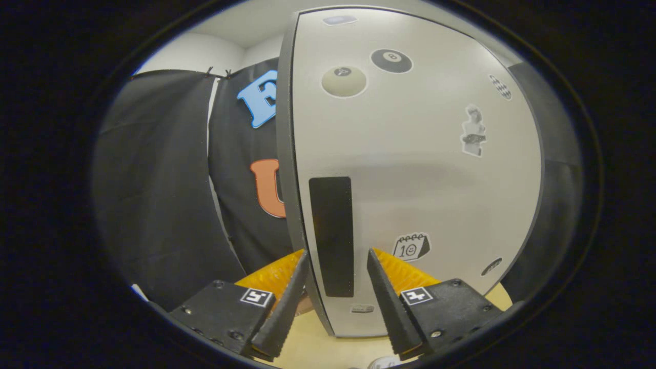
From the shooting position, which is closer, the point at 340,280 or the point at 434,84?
the point at 434,84

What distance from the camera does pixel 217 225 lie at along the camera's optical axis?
0.708 m

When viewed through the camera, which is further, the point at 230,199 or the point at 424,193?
the point at 230,199

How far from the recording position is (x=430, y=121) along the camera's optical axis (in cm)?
12.8

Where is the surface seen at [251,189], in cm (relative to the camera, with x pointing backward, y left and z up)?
(-72.3, 38.1, 0.7)

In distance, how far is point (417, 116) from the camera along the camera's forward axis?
0.130 meters

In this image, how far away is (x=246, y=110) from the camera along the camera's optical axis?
0.702 m

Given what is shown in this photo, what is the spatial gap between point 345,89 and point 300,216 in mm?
155

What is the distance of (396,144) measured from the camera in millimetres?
141

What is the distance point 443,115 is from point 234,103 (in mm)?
1004

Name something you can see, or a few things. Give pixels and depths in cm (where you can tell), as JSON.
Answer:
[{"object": "calendar", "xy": [411, 247], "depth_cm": 15.8}, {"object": "pale ball", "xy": [344, 81]}, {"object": "black ball", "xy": [391, 60]}]

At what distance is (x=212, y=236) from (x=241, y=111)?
2.518 ft

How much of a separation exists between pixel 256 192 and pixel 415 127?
73.5cm

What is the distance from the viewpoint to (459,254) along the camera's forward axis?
15.2 centimetres

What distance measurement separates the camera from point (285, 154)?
0.160m

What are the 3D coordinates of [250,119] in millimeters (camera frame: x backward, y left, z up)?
(-706, 419, 420)

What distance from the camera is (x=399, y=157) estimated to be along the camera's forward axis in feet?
0.469

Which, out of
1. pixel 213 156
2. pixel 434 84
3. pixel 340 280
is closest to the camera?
pixel 434 84
